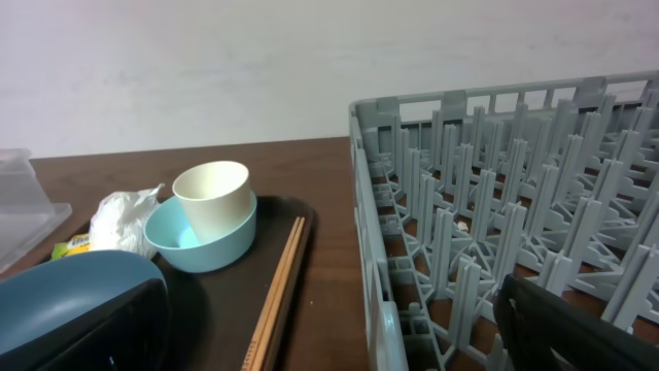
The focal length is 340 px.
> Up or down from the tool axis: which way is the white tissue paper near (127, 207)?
Down
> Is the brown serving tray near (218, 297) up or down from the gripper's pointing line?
Down
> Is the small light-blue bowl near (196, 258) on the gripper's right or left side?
Left
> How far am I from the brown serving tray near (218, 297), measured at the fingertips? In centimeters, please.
About 25.4 cm
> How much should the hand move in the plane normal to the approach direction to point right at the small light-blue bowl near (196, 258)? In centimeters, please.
Left 12.8 cm and down 12.9 cm
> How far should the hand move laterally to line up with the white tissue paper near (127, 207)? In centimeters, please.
Left 23.0 cm
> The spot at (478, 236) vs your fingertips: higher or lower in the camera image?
Higher
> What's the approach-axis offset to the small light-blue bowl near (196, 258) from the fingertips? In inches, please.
About 7.6 in
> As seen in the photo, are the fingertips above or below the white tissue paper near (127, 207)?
Below
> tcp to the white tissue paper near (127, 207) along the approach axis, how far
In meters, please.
About 0.261 m
